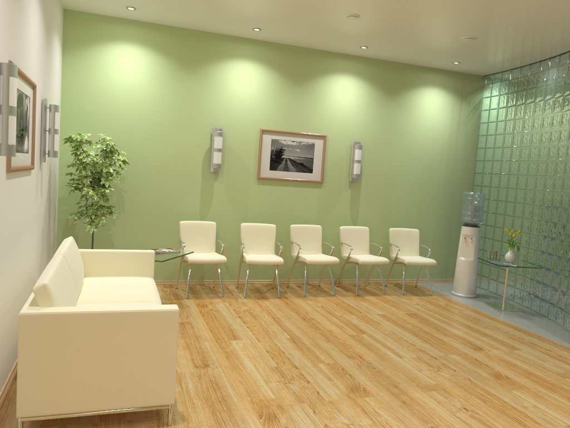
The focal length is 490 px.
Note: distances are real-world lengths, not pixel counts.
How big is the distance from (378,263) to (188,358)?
11.2 ft

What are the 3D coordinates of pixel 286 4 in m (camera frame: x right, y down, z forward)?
(0.01, -2.19, 5.18)

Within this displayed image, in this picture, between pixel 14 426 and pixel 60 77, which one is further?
pixel 60 77

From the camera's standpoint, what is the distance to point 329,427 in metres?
3.18

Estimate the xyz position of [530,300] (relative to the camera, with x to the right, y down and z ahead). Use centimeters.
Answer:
(331, 116, 664)

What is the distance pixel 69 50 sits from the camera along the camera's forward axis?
5.94 m

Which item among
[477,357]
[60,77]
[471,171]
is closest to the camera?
[477,357]

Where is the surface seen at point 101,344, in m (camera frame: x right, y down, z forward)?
(-1.07, 0.76, 2.86)

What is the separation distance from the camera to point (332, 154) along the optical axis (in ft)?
23.6

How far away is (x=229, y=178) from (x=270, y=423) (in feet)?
13.3

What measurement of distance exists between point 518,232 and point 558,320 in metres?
1.17

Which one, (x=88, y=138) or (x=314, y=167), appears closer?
(x=88, y=138)

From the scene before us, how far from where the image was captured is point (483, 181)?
7814 millimetres

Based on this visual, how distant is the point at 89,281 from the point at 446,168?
5666mm

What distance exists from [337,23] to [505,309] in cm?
424

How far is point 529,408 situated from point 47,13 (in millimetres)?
5271

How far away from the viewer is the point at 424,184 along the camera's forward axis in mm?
7751

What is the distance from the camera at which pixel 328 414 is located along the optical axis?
3.35 metres

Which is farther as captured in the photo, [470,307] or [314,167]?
[314,167]

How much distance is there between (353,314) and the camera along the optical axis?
580 centimetres

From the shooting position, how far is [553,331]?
5.67m

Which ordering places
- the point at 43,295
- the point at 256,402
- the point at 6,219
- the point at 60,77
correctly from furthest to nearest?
the point at 60,77 → the point at 256,402 → the point at 6,219 → the point at 43,295

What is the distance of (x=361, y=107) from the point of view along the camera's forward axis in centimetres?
726
